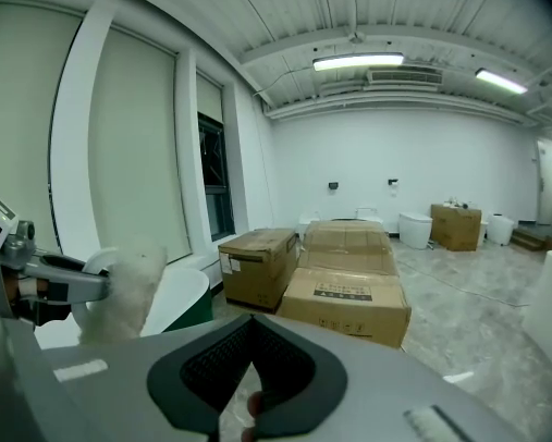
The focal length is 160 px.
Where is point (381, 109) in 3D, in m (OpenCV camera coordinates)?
(1.806, -1.891, 2.305)

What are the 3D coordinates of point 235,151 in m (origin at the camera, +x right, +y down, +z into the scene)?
(-0.472, -0.843, 1.888)

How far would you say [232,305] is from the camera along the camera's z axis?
1260 millimetres

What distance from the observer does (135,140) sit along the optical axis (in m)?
0.86

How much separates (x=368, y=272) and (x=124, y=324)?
971mm

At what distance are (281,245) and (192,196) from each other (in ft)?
2.70

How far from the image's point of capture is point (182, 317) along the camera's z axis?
0.45m

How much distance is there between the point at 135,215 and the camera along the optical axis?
885 mm

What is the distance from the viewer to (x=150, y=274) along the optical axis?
6.19 inches

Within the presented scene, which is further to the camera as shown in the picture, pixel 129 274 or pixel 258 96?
pixel 258 96

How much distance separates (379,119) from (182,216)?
3.23 metres

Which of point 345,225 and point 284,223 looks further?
point 284,223

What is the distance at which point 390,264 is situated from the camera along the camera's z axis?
31.15 inches

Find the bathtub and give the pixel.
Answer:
(179, 287)

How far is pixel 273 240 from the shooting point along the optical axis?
1306 millimetres

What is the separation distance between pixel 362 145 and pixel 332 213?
1.27m

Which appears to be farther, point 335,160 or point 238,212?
point 335,160

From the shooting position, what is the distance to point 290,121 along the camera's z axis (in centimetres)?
281.7
